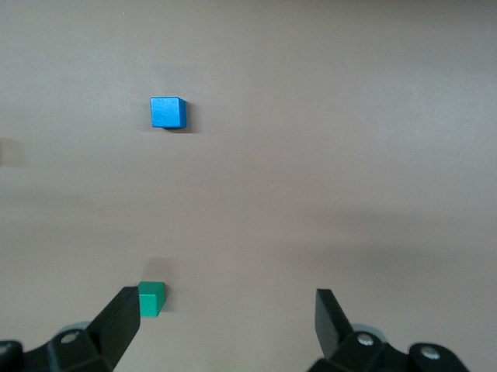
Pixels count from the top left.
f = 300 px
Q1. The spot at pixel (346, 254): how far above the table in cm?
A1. about 0.0 cm

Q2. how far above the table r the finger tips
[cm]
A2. about 41.5 cm

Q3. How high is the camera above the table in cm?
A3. about 56.5 cm

